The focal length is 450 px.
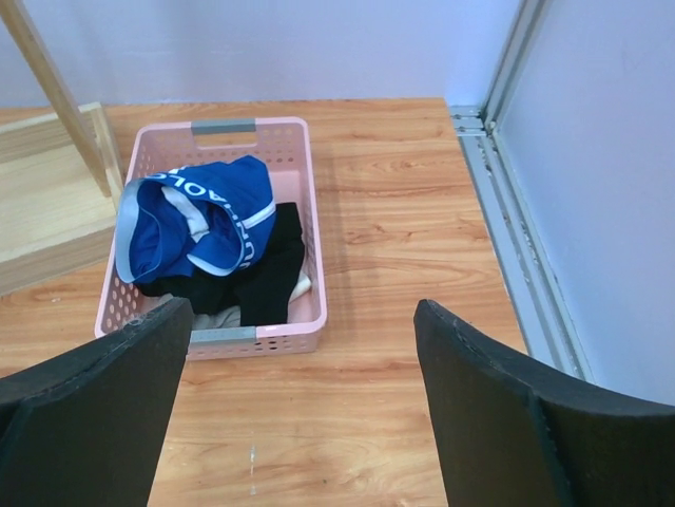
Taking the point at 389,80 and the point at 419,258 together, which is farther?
the point at 389,80

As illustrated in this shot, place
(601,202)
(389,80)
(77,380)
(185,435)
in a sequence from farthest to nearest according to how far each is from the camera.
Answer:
(389,80)
(601,202)
(185,435)
(77,380)

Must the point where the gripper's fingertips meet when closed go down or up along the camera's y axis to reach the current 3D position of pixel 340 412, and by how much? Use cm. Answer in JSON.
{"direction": "down", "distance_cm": 13.8}

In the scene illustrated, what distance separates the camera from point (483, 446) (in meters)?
0.089

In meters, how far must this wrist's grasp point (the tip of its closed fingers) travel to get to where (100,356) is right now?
0.068

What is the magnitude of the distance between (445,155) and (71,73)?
0.564m

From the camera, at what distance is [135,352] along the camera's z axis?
0.335 ft

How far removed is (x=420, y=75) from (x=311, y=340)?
467 mm

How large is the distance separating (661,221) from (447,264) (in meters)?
0.214

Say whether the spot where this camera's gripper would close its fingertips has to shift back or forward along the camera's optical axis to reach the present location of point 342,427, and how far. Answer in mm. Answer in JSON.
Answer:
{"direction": "forward", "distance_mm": 291}

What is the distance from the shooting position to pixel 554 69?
588 millimetres

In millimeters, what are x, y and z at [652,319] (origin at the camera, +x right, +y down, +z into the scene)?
(303, 63, 444)

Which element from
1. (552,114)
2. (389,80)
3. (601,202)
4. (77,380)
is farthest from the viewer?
(389,80)

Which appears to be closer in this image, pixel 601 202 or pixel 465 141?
pixel 601 202

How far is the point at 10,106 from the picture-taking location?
68.3 centimetres

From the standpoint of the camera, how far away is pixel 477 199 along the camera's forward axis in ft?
2.036

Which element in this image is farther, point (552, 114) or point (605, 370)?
point (552, 114)

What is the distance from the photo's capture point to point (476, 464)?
93 millimetres

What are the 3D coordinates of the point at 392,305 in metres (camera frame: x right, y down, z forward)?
(0.062, 0.059, 0.518)

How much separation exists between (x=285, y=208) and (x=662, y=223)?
38.3cm

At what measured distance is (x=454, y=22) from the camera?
0.636 metres

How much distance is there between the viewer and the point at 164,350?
0.121m

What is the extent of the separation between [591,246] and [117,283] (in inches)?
20.52

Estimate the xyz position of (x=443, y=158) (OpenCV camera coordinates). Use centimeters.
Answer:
(15.2, -13.6, 65.7)

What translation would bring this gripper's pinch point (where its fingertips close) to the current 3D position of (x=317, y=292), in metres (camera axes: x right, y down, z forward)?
(-0.008, 0.018, 0.288)

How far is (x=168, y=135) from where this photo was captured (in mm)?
556

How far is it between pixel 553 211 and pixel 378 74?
12.79 inches
